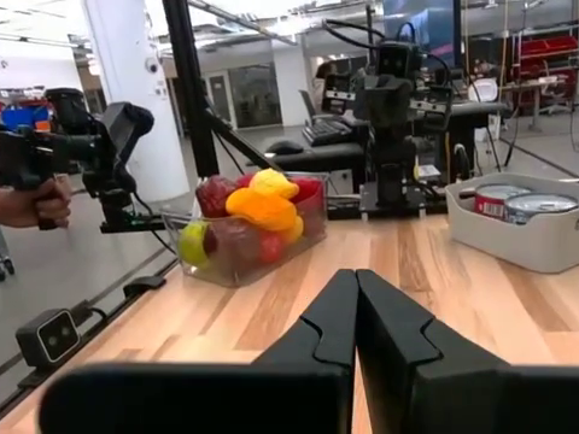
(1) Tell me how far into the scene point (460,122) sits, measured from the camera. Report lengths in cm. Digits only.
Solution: 113.5
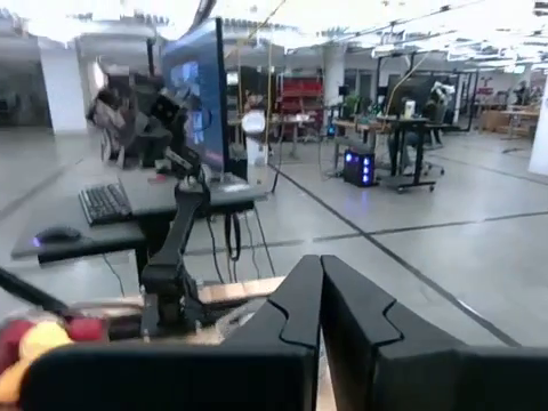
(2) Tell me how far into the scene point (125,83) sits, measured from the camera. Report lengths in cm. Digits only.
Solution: 61.5
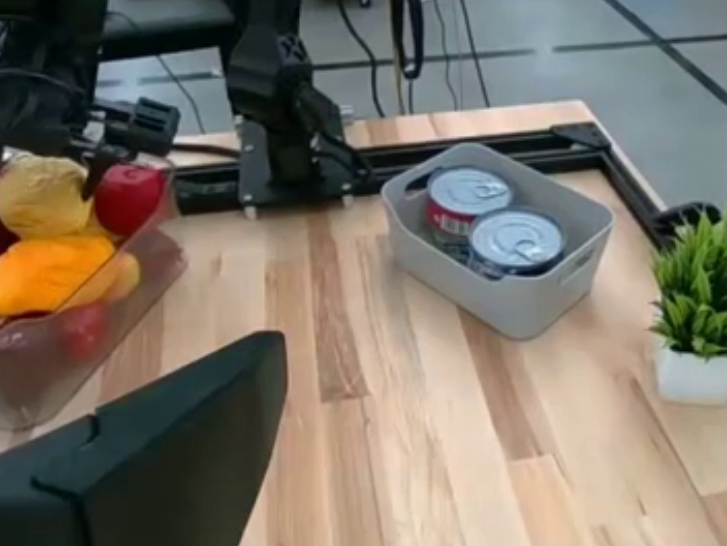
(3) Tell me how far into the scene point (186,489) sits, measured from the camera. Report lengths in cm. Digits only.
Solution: 8.1
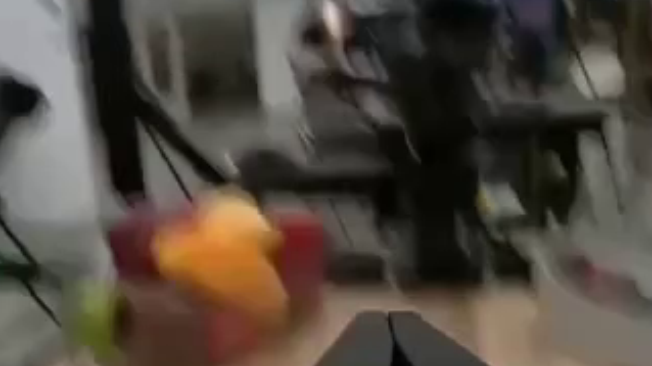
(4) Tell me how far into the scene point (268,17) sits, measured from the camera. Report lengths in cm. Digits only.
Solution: 494.9
